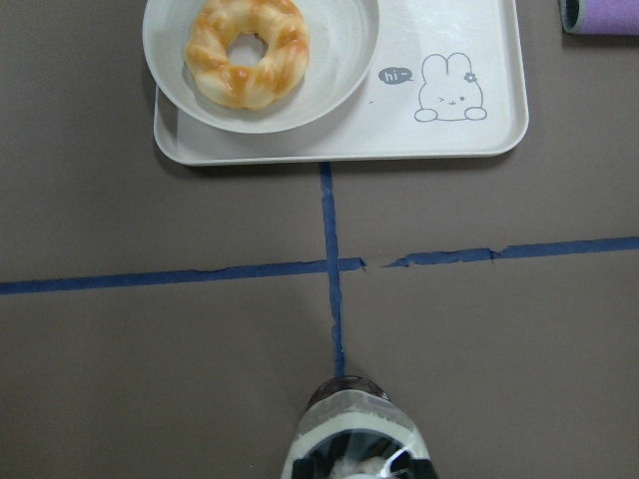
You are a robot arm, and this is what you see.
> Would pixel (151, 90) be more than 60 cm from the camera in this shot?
No.
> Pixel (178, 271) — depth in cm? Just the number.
37.3
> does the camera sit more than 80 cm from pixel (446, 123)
No.
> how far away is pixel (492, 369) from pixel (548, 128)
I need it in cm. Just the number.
20.4
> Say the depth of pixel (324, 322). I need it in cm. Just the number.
36.1
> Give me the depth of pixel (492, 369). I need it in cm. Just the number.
34.9
